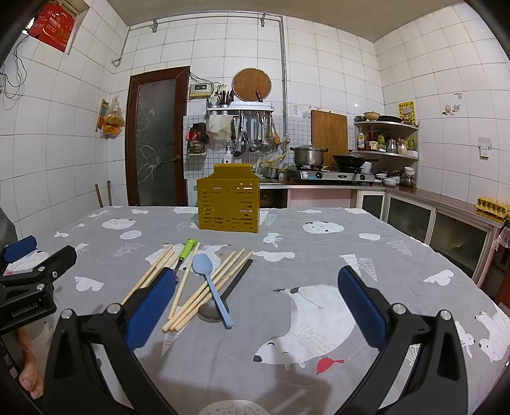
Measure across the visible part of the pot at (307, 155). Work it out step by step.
True span ≈ 16.2 cm
Edge pixels: (308, 165), (309, 144)
Apparent span = sqrt((309 - 308)^2 + (165 - 144)^2) = 21 px
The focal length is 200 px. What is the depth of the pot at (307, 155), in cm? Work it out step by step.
Distance = focal length * true span / apparent span = 200 * 16.2 / 21 = 154.3 cm
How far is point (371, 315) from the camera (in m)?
0.063
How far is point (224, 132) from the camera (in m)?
1.551
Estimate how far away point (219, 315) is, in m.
0.204
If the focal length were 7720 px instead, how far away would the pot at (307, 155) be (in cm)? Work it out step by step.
Distance = focal length * true span / apparent span = 7720 * 16.2 / 21 = 5955.4 cm
